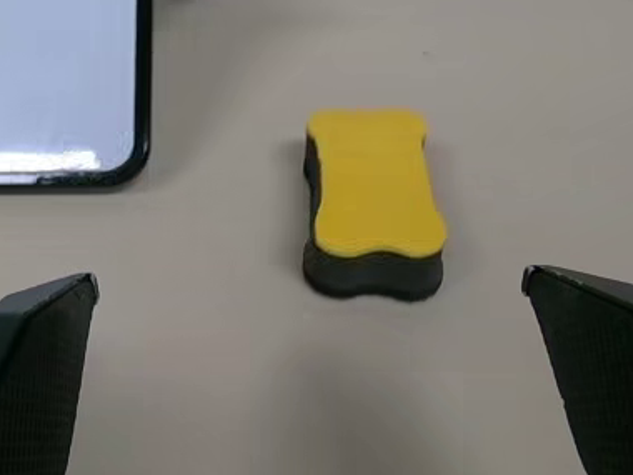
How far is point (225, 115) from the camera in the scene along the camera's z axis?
24.3 cm

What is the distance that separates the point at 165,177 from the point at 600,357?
16.0 centimetres

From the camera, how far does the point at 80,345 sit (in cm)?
9.4

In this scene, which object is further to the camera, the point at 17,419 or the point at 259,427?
the point at 259,427

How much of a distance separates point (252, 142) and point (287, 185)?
0.083 feet

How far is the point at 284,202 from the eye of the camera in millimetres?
213

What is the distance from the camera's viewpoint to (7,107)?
0.20 meters

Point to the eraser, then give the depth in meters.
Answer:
(375, 197), 0.190 meters

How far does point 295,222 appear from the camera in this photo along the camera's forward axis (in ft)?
0.68

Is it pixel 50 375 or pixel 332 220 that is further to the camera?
pixel 332 220

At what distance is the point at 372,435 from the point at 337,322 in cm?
3.6

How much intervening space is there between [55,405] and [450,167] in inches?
6.86

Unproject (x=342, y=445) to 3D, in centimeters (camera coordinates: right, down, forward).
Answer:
(0.6, 4.8, 15.4)

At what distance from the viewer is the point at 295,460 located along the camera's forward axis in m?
0.15

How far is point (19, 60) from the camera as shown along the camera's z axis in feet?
0.67

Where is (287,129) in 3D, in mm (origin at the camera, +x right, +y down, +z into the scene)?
(-11, -39, 239)

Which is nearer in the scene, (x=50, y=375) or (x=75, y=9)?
(x=50, y=375)

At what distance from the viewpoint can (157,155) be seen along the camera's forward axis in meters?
0.22
